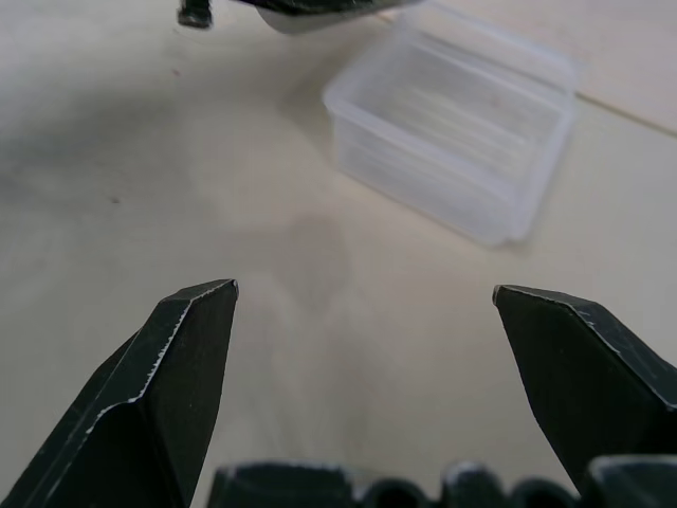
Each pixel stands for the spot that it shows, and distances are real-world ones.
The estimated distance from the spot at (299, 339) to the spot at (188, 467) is 105 mm.
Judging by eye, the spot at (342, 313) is 181 mm from the camera.
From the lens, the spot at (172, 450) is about 64 mm away.
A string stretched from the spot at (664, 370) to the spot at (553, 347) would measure 18 mm.
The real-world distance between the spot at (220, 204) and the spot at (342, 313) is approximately 80 mm.
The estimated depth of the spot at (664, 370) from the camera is 61 mm.
